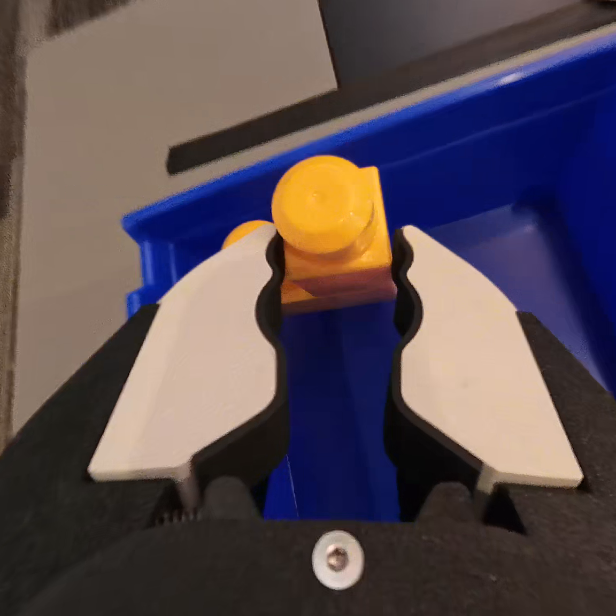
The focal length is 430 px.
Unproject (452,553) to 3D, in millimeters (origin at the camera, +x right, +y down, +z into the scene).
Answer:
(17, 28, 53)

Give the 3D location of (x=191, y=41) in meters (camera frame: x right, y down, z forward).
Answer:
(-0.093, -0.217, 0.333)

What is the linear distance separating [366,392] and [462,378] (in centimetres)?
17.0

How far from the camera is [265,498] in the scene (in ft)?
0.728

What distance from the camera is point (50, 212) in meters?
0.349

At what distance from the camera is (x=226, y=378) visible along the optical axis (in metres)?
0.080

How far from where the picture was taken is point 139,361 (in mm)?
84

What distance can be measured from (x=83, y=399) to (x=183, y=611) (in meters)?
0.040

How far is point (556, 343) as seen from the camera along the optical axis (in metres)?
0.083

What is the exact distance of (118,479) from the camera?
0.220ft

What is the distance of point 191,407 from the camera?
7.6 cm

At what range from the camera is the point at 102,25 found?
37.0 centimetres

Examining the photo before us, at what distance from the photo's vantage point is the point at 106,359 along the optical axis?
85 millimetres

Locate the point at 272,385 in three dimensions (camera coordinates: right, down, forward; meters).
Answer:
(-0.006, 0.013, 0.078)

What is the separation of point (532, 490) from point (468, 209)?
0.195 meters
